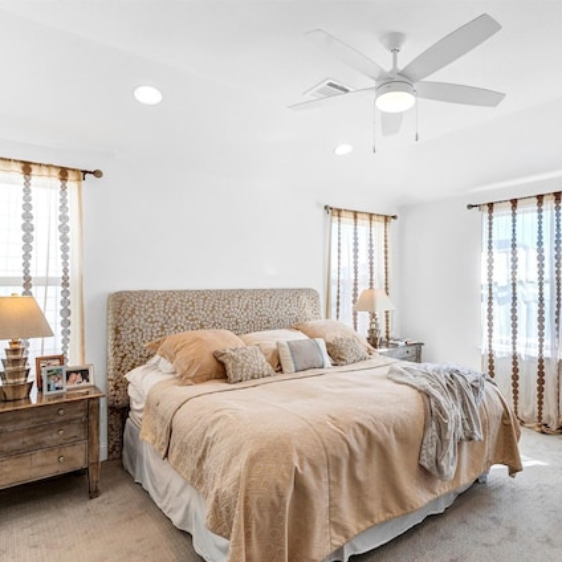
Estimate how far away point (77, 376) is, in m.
2.912
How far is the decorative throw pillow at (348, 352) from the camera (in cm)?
360.4
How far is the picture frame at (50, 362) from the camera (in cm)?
290.8
